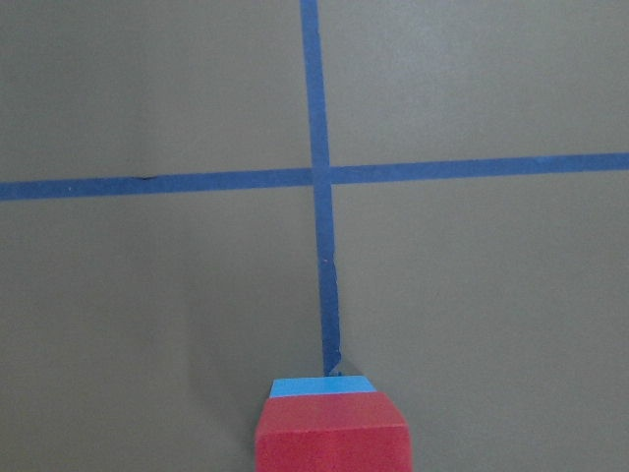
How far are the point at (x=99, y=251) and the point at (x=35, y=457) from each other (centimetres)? Approximately 10.9 cm.
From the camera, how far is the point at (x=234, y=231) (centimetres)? 24.7 cm from the camera.
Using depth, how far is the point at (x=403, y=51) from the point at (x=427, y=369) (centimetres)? 17.7 cm
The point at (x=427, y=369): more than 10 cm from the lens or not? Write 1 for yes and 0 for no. 1
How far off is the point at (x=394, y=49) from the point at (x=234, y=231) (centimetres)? About 13.7 cm apart.
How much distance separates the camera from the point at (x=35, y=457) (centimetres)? Estimated at 23.2 cm.
